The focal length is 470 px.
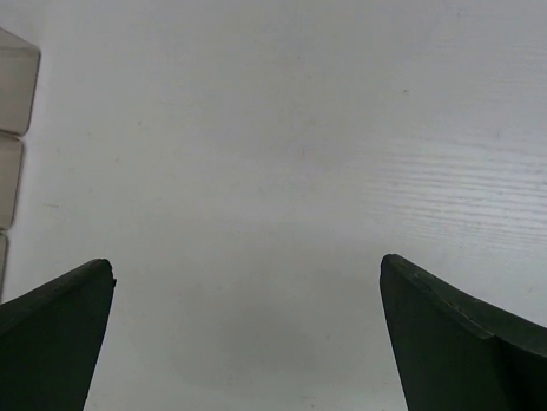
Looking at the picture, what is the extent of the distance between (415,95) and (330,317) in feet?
0.50

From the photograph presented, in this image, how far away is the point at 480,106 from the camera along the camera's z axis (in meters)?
0.29

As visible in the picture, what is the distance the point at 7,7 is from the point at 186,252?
26.8cm

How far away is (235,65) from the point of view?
33.2 cm

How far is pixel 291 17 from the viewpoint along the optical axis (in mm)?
323

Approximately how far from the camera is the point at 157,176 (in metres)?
0.34

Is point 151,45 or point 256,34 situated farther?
point 151,45

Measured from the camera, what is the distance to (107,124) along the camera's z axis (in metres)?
0.36

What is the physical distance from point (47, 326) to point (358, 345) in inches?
9.08

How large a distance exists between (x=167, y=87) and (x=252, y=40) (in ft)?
0.24

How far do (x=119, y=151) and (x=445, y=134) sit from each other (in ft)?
0.76

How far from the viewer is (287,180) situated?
31.7 centimetres

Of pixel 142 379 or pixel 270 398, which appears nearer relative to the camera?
pixel 270 398

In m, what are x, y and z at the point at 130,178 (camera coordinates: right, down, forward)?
(-0.108, -0.020, 0.348)

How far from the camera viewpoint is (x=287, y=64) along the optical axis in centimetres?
32.2

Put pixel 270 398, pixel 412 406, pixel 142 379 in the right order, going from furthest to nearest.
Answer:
pixel 142 379 → pixel 270 398 → pixel 412 406

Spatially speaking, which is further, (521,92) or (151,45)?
(151,45)

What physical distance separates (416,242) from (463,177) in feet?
0.16

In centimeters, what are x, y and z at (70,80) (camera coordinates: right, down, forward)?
(-16.3, -10.0, 36.8)

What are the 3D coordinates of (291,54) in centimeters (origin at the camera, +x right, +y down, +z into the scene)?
(1.3, -10.4, 32.2)

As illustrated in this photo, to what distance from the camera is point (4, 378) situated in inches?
3.35

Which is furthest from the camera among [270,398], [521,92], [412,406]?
[270,398]

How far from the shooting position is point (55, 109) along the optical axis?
0.37 m
